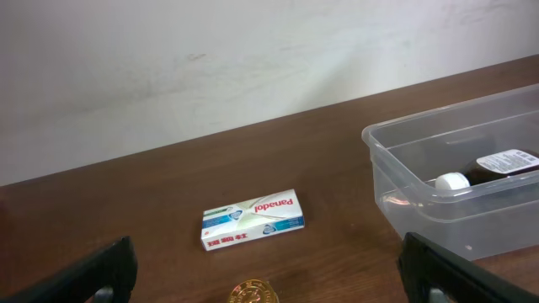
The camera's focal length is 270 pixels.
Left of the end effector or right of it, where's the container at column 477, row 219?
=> right
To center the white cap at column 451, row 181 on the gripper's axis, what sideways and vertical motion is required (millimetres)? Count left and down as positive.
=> (-191, 81)
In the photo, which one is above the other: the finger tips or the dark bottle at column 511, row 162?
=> the dark bottle at column 511, row 162
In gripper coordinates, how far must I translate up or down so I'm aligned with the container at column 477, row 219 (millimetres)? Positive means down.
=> 73
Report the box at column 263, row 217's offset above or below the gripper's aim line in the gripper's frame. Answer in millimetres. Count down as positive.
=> 141
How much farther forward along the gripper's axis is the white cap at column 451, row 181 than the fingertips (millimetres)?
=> 173
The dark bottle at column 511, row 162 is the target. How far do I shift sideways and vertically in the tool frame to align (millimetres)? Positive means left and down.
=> (-269, 71)
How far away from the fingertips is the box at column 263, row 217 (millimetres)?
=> 235
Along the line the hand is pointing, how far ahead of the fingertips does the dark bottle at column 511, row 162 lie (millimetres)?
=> 195
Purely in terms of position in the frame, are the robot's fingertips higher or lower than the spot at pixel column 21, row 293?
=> higher
